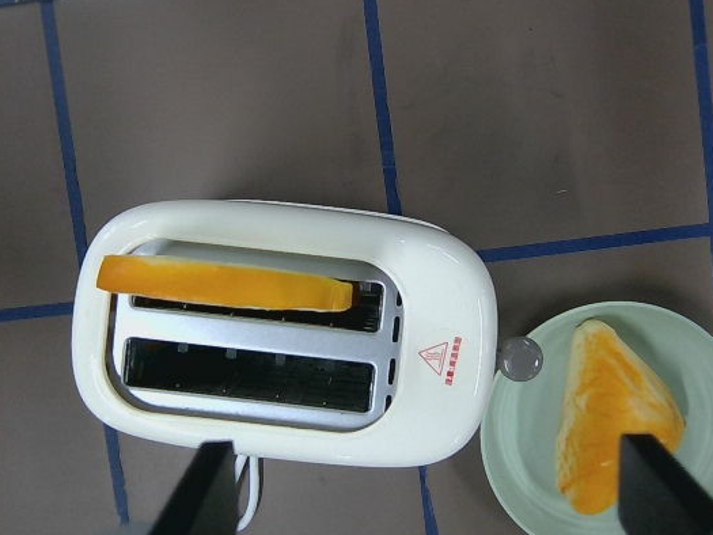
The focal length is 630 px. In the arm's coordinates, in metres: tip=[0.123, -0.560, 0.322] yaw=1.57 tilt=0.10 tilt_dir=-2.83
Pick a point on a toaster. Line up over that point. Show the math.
Toaster: at (380, 382)
Going straight down, the gripper lands at: (411, 331)
Gap right in the image ≈ -0.016 m
Gap up in the image ≈ -0.027 m
Image right, in the arm's axes = (cos(yaw), sin(yaw)) = (cos(1.57), sin(1.57)) = (0.001, 1.000)
Image up, in the arm's axes = (-sin(yaw), cos(yaw)) = (-1.000, 0.001)
Move = gap right × image right + gap up × image up = -0.016 × (0.001, 1.000) + (-0.027) × (-1.000, 0.001) = (0.027, -0.016) m
New position = tip + move = (0.123, -0.560) + (0.027, -0.016) = (0.150, -0.576) m
Distance to move = √(0.027² + (-0.016)²) = 0.031 m
Lined up already (within 0.02 m)? 0.031 ≥ 0.02, so no
